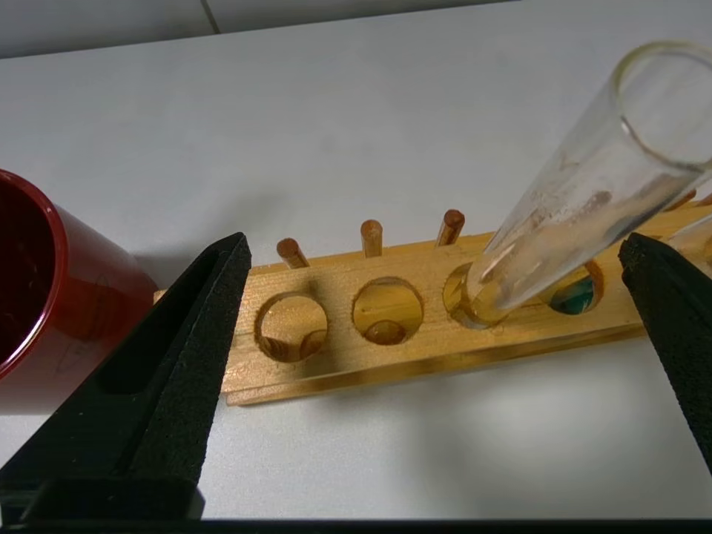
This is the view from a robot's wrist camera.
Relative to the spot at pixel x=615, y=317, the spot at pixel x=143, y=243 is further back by 5 inches.
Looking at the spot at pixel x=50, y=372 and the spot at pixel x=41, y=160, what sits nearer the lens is the spot at pixel x=50, y=372.
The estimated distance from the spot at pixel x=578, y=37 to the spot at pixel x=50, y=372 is 13 inches.
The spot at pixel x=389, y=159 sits 11 inches from the camera.
